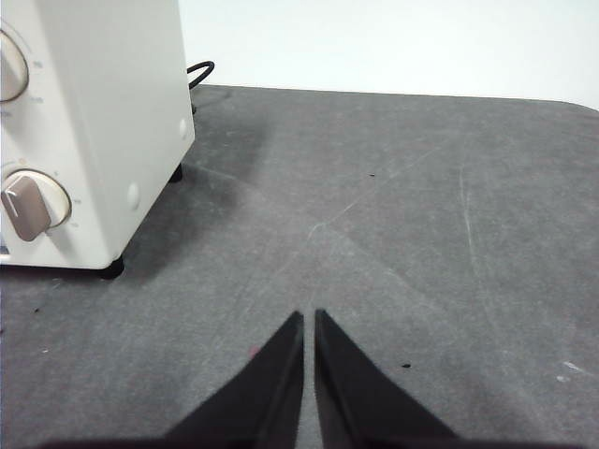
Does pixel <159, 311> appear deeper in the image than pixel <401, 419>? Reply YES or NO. YES
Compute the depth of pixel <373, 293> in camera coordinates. 29.3 cm
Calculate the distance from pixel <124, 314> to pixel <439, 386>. 19.5 cm
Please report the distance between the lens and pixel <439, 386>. 23.4 cm
